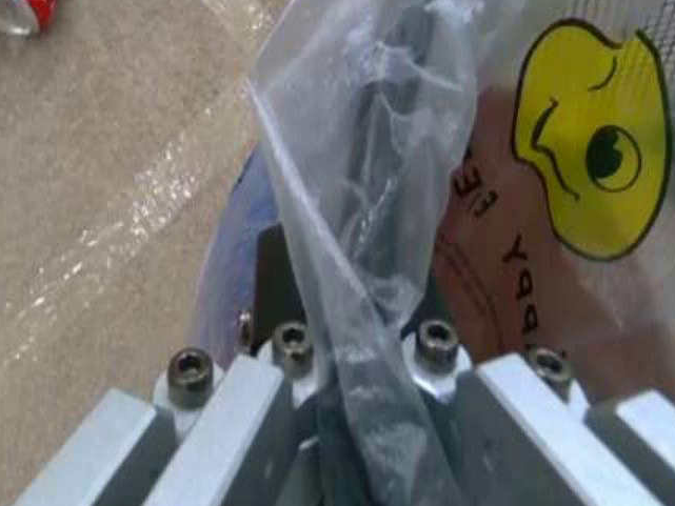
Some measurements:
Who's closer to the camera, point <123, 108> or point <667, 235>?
Point <667, 235>.
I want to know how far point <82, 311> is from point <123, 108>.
0.136 m.
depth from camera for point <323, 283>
0.100 m.
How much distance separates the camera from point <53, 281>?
0.373 m.
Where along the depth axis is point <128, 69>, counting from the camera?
0.434 m.
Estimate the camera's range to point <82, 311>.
0.374 m.
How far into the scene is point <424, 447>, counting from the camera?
0.095 m.
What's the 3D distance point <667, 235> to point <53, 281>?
0.378 m.
